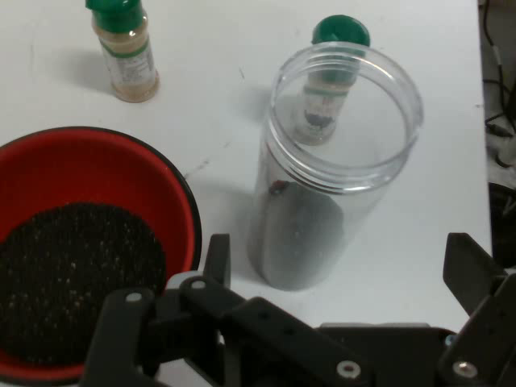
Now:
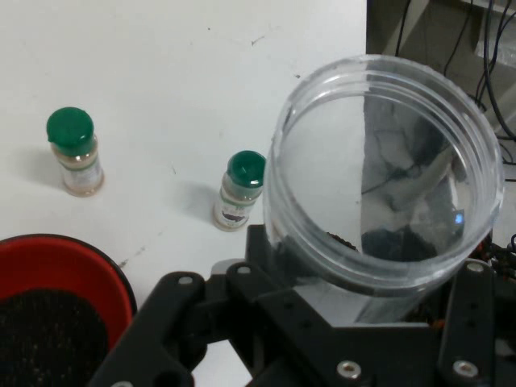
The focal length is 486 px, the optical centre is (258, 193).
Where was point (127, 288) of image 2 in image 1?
[186, 192]
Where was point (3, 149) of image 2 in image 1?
[44, 51]
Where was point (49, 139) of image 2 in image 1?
[87, 5]
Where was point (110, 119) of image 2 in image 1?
[166, 17]
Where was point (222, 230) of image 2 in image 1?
[302, 143]
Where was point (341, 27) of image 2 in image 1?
out of view
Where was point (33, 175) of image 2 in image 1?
[77, 78]
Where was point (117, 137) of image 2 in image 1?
[174, 37]
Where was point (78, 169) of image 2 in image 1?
[125, 55]
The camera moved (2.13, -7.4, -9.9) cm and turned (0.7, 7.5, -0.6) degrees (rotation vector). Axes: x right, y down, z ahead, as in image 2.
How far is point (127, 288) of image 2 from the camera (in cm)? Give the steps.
In image 1: (186, 192)
Lens distortion: small
Corrected for the turn = (186, 192) rotated by (-0.7, -7.5, 0.6) degrees = (119, 197)
Disparity in y = 197 - 288 = -91 px
Pixels from centre = 197 - 193 = 4 px
Depth = (focal length * move down - pixels from centre * move ahead) / disparity = (486 * (-7.4) - 4 * (-9.9)) / (-91) = (-3596.4 - (-39.6)) / (-91) = -3556.8 / (-91) = 39.1 cm
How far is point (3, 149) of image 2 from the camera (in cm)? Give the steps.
In image 1: (44, 51)
Lens distortion: small
Corrected for the turn = (44, 51) rotated by (-0.7, -7.5, 0.6) degrees = (-34, 45)
Disparity in y = 45 - 149 = -104 px
Pixels from centre = 45 - 193 = -148 px
Depth = (focal length * move down - pixels from centre * move ahead) / disparity = (486 * (-7.4) - (-148) * (-9.9)) / (-104) = (-3596.4 - 1465.2) / (-104) = -5061.6 / (-104) = 48.7 cm
